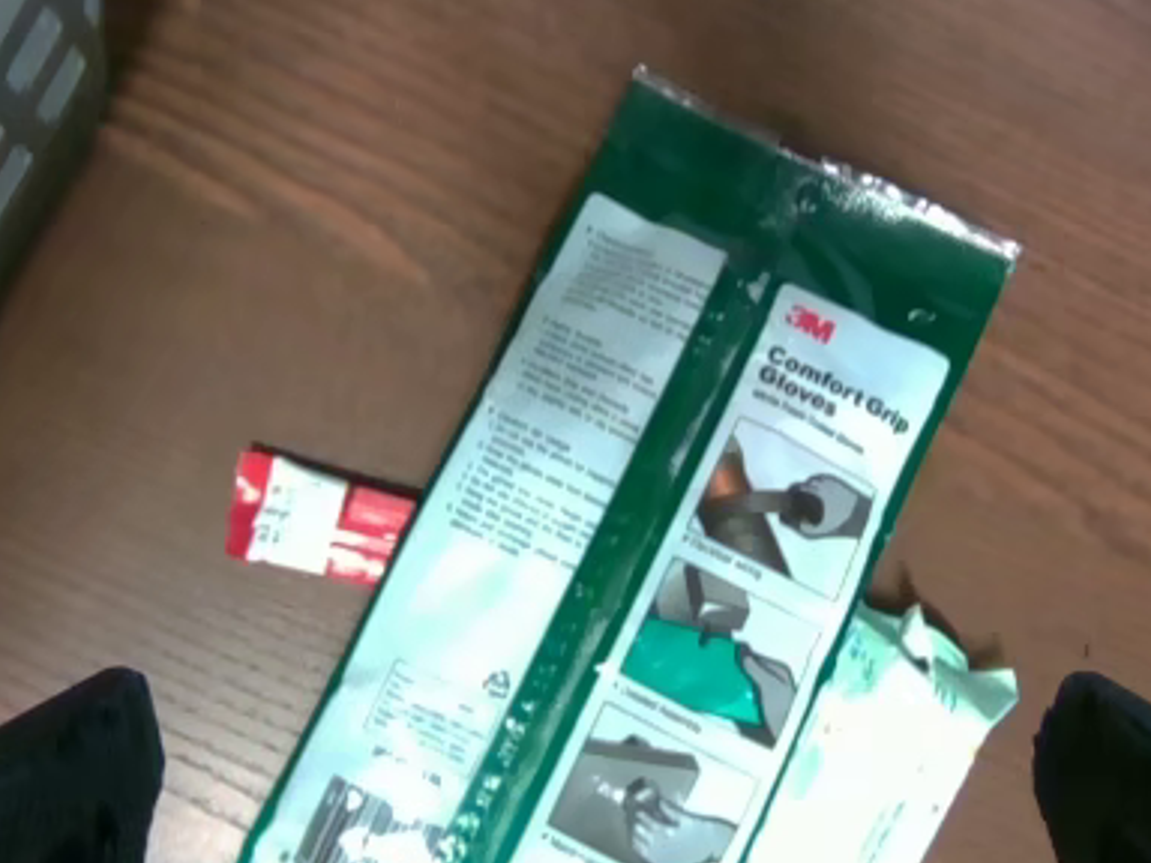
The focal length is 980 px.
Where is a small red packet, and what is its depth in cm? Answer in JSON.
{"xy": [322, 519], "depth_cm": 30.9}
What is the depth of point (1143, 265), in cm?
35.7
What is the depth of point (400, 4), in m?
0.34
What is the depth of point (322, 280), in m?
0.32
